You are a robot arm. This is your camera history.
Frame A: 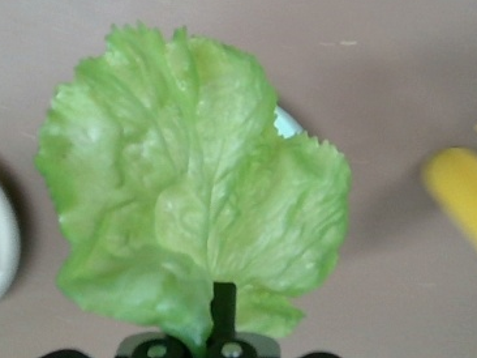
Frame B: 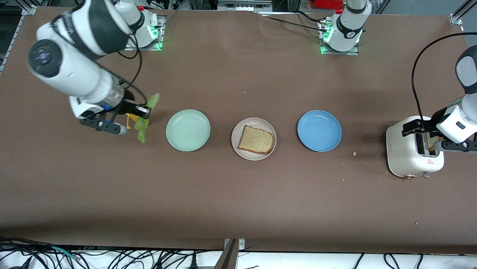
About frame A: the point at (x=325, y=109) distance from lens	0.446 m
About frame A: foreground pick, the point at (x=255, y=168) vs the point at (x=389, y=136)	the point at (x=255, y=168)
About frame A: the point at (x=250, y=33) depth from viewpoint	0.431 m
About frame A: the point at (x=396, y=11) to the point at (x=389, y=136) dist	0.109 m
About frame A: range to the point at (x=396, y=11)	0.411 m
